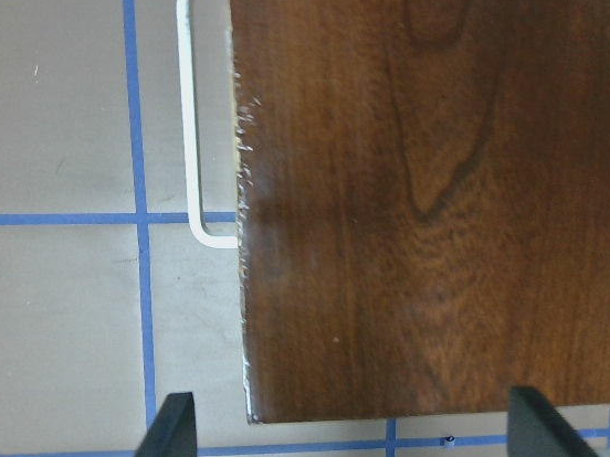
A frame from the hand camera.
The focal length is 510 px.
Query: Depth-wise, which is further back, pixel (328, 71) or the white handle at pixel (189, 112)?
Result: The white handle at pixel (189, 112).
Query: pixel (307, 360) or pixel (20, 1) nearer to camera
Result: Pixel (307, 360).
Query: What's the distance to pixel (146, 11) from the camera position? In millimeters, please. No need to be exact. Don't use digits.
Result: Four hundred forty-six millimetres.
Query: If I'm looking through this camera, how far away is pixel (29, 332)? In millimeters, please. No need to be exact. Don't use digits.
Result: Four hundred eighty-nine millimetres.
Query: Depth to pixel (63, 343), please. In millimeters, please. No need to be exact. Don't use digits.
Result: Four hundred ninety-three millimetres.
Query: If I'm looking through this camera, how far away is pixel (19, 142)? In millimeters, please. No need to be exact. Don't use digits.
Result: Four hundred fifty-eight millimetres.
